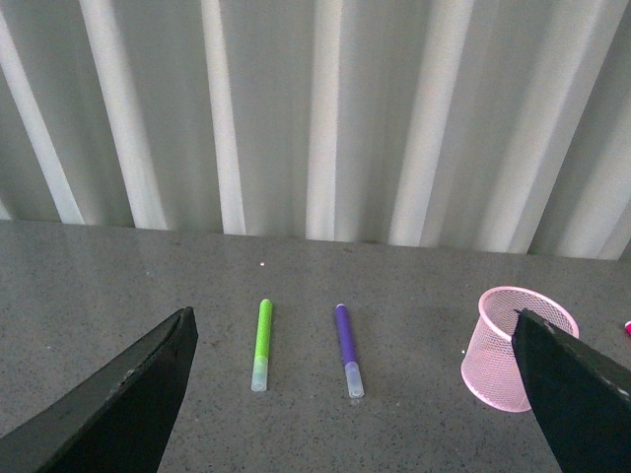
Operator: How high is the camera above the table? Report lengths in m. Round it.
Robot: The camera is at 0.35 meters.
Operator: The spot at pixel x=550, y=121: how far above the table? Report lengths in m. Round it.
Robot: Its height is 0.22 meters.
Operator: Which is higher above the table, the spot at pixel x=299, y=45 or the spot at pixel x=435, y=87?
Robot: It's the spot at pixel x=299, y=45.
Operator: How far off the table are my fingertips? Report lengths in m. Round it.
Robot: I'd estimate 0.28 meters.
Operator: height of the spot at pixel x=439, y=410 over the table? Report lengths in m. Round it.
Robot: Its height is 0.00 meters.
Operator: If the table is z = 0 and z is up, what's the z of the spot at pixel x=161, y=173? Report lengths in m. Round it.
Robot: It's 0.10 meters up.
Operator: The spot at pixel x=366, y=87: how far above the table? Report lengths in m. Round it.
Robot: It's 0.25 meters up.
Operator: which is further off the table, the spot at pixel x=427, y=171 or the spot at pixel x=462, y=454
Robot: The spot at pixel x=427, y=171 is higher.
